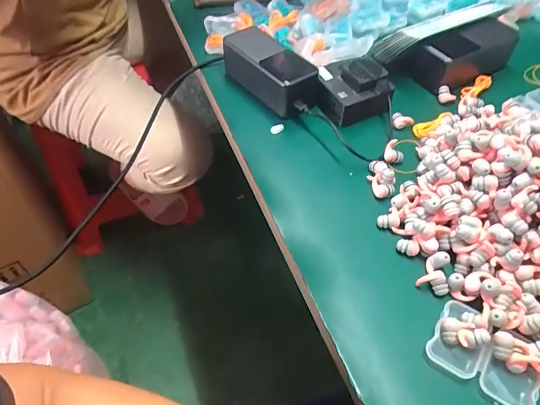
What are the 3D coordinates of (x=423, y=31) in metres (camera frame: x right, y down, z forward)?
(0.182, -0.203, 0.482)

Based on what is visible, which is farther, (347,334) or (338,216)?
(338,216)

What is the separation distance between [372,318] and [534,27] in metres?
0.562

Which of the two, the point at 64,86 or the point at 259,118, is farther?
the point at 64,86

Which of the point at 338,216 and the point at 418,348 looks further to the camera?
the point at 338,216

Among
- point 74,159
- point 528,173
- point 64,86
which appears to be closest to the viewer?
point 528,173

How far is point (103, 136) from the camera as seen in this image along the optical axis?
2.359ft

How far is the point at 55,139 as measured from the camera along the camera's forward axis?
1.274 meters

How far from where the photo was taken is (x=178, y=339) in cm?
109.3

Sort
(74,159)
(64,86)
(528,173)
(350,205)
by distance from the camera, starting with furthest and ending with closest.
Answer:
(74,159) > (64,86) > (350,205) > (528,173)

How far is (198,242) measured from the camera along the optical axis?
3.843 feet

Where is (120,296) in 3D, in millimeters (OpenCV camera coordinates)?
(-417, 261, 1132)

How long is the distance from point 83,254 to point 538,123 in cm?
119.2

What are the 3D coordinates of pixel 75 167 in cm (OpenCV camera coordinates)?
(-65.0, -11.7, 135.9)

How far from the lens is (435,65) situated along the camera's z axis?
1.549 ft

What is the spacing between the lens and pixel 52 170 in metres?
1.386

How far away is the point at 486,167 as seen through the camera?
1.167 ft

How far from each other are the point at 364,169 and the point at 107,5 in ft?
1.999

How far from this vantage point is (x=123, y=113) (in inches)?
26.69

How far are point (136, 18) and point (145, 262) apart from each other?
2.167 ft

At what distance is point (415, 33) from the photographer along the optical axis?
47.8cm

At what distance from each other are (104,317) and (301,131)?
0.901 metres

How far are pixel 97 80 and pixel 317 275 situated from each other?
1.855ft
